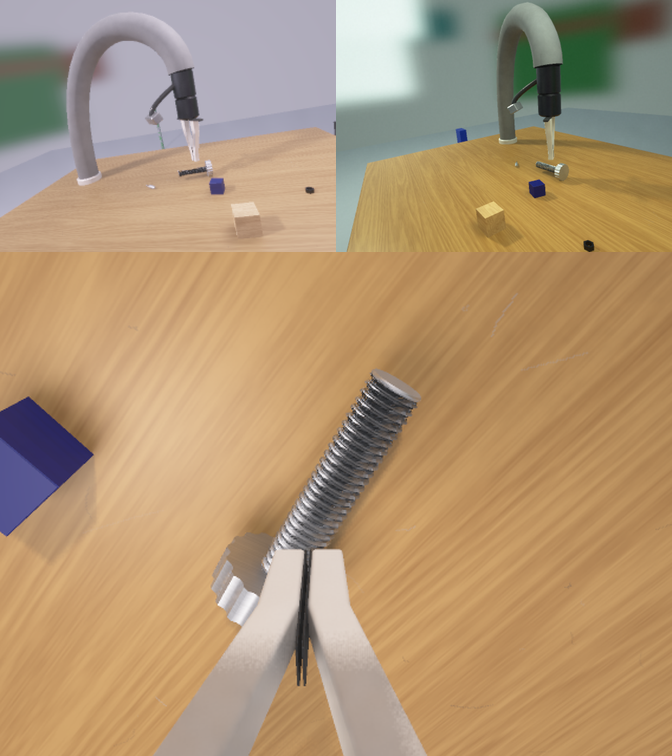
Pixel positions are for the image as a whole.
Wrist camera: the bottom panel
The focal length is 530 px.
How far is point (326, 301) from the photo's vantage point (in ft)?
0.608

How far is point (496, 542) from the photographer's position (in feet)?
0.761

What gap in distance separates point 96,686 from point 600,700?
261mm

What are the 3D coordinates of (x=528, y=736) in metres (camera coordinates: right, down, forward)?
(0.106, 0.127, 0.289)

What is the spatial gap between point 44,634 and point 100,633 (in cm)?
2.7

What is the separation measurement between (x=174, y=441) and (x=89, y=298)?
2.29 inches

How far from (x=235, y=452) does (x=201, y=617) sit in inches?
3.40

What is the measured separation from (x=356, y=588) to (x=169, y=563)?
8.5 centimetres

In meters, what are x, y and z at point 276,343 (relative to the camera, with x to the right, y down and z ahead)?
(-0.021, -0.059, 0.192)

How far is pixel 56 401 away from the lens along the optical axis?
201 mm

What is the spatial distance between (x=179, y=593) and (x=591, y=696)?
217 millimetres

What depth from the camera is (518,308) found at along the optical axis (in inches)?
7.38

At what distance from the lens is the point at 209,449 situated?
210 mm

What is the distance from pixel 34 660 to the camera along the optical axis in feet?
0.853

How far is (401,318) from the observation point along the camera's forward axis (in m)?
0.189

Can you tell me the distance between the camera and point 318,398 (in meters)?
0.201

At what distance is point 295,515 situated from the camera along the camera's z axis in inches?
7.55

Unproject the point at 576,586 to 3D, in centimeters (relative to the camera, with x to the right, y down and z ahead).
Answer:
(11.1, 3.8, 24.3)

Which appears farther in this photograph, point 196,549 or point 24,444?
point 196,549
